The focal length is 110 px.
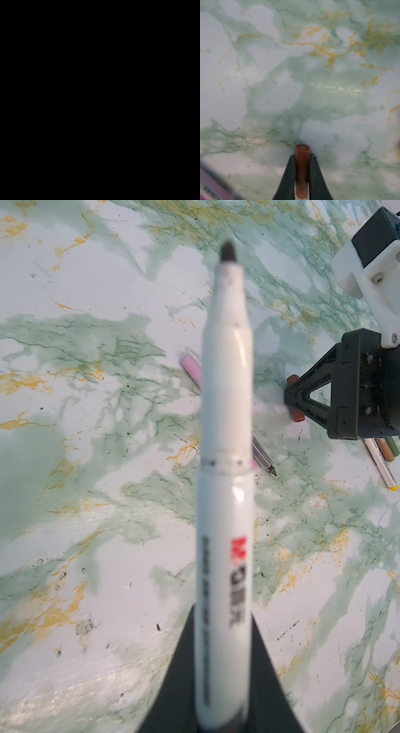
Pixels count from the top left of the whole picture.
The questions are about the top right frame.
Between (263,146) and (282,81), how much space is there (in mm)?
55

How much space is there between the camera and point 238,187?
104 millimetres

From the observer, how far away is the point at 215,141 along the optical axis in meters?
0.095

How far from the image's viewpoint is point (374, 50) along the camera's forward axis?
0.080 m

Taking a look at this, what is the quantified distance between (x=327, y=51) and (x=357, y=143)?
7.5 centimetres

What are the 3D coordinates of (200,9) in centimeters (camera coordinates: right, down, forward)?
(-6.7, -5.7, 7.4)

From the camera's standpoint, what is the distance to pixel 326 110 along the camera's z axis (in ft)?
0.291

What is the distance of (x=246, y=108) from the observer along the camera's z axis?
0.291 feet

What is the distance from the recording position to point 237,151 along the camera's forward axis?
97mm

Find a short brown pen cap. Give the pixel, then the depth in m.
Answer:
[302,151], 0.082 m

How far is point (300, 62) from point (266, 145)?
0.070 metres

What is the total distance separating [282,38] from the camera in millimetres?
78

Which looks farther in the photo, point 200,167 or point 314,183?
point 200,167

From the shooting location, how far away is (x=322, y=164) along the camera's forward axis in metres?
0.099

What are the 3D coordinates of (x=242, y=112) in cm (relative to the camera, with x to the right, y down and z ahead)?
(-4.6, 1.0, 8.9)

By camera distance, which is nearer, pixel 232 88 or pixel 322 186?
pixel 322 186

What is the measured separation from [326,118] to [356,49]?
0.053m
